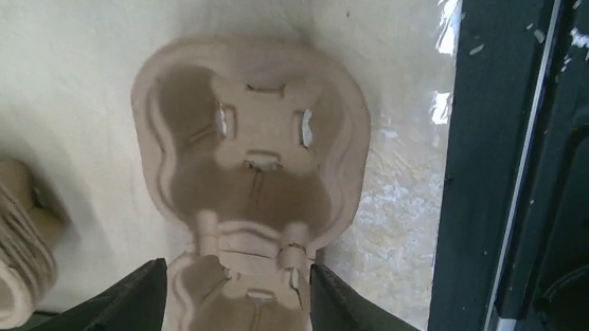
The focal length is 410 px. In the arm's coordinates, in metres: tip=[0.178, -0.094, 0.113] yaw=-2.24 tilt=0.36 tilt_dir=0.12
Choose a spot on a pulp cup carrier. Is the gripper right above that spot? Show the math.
Pulp cup carrier: pixel (251, 188)
Spot straight below the gripper: (290, 150)
Error right in the picture: about -0.018 m
Error up in the picture: about -0.018 m
Picture right, in the arm's axes = (cos(yaw), sin(yaw)) = (cos(-2.24), sin(-2.24)) = (-0.620, -0.784)
Picture up, in the arm's axes = (-sin(yaw), cos(yaw)) = (0.784, -0.620)
Move = error right * picture right + error up * picture up = -0.018 * (-0.620, -0.784) + (-0.018) * (0.784, -0.620) = (-0.003, 0.025) m
New position = tip + move = (0.178, -0.094) + (-0.003, 0.025) = (0.175, -0.069) m
Distance to move = sqrt((-0.003)^2 + 0.025^2) = 0.025 m
Lined up (within 0.02 m)? 0.025 >= 0.02, so no
